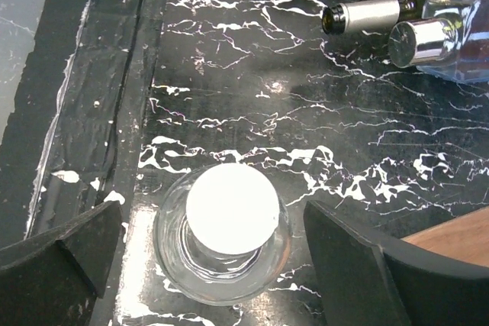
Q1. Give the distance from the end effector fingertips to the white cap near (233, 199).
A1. The white cap near (233, 199) is 3.4 cm away.

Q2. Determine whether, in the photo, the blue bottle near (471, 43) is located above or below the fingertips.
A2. The blue bottle near (471, 43) appears above the fingertips in the photo.

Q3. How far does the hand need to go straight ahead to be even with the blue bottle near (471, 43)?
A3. 13.4 cm forward.

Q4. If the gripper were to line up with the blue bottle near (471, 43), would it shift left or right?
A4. Looks like right.

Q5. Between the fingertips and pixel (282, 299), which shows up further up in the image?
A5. In the image, the fingertips appear further up.

